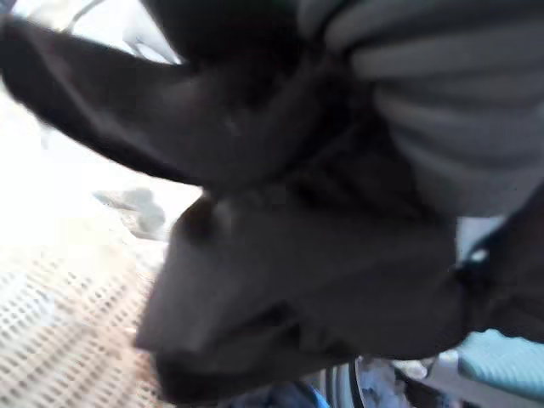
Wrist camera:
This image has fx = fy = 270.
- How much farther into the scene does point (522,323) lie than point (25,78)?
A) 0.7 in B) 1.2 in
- B
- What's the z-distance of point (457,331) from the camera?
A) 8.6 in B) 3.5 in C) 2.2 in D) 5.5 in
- B
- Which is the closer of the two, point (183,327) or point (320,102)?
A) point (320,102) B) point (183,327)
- A
